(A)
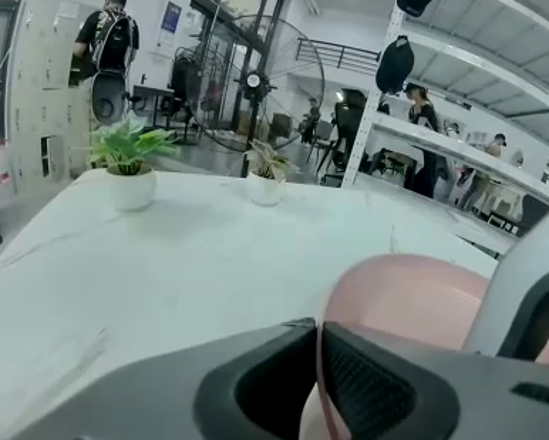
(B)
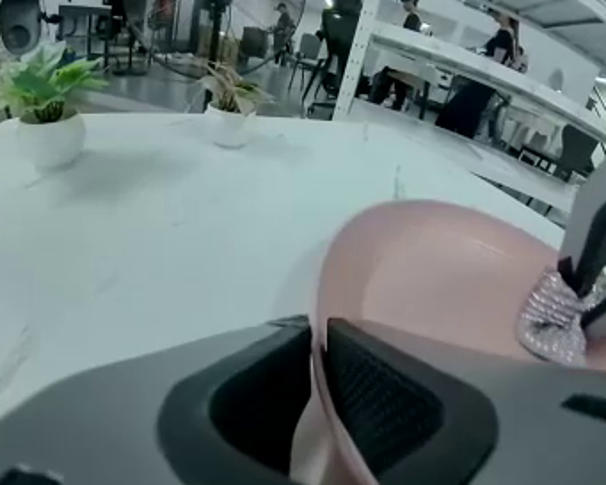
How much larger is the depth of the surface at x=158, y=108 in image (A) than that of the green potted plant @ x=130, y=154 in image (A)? about 293.7 cm
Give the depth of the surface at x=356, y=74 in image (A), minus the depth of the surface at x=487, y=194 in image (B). 310.0 cm
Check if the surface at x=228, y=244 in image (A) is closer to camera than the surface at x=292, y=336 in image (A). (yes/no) no
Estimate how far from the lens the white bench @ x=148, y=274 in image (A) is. about 15.9 cm
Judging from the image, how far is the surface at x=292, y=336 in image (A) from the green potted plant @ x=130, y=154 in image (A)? about 24.0 cm
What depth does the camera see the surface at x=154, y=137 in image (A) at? about 22.2 cm
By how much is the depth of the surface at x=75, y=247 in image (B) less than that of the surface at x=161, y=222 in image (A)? 9.1 cm
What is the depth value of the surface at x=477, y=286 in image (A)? about 15.1 cm
